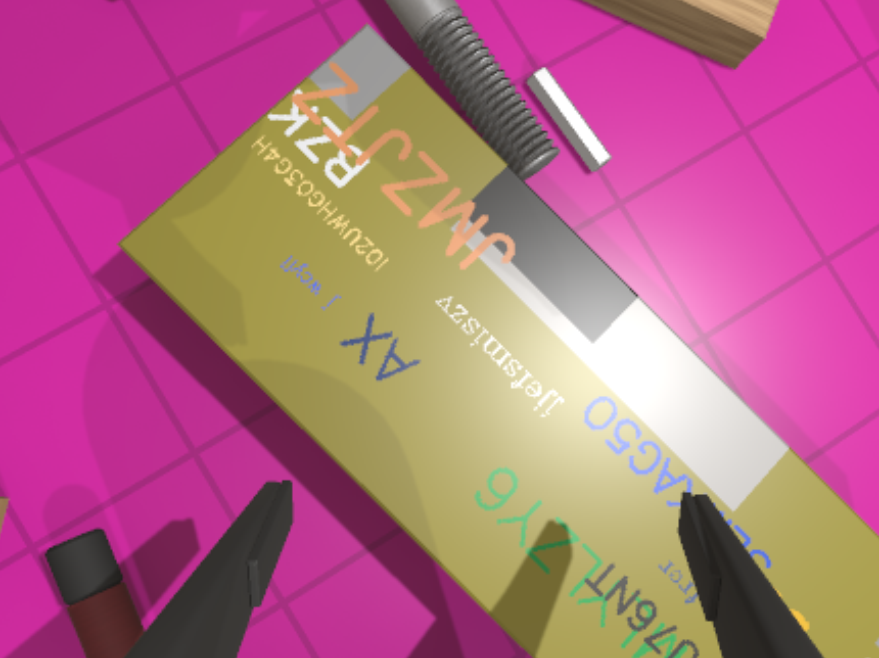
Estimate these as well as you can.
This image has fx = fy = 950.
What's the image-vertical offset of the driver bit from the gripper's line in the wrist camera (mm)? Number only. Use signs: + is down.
-58
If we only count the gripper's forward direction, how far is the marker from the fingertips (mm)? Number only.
29
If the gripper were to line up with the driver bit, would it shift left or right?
right
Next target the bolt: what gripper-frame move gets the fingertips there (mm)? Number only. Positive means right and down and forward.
[-16, -86, +109]
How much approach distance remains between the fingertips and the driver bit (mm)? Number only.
115
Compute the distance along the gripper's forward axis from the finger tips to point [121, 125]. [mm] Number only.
102
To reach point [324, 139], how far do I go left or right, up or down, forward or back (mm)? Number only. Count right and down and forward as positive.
[-41, -58, +76]
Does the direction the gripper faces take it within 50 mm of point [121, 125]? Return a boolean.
False
